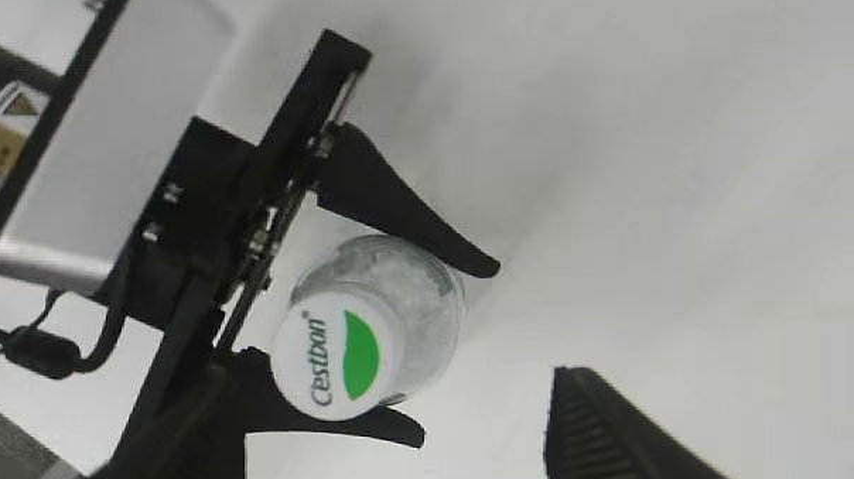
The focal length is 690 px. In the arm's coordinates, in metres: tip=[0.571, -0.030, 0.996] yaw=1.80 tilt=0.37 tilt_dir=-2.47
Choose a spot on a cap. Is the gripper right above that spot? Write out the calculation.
Cap: pixel (341, 356)
Spot straight below the gripper: (446, 319)
Error right in the picture ≈ -0.019 m
Error up in the picture ≈ 0.001 m
Picture right, in the arm's axes = (cos(yaw), sin(yaw)) = (cos(1.80), sin(1.80)) = (-0.227, 0.974)
Picture up, in the arm's axes = (-sin(yaw), cos(yaw)) = (-0.974, -0.227)
Move = error right × picture right + error up × picture up = -0.019 × (-0.227, 0.974) + 0.001 × (-0.974, -0.227) = (0.003, -0.019) m
New position = tip + move = (0.571, -0.030) + (0.003, -0.019) = (0.574, -0.049) m
Length of the move = √(0.003² + (-0.019)²) = 0.019 m
Lined up (within 0.02 m)? 0.019 < 0.02, so yes
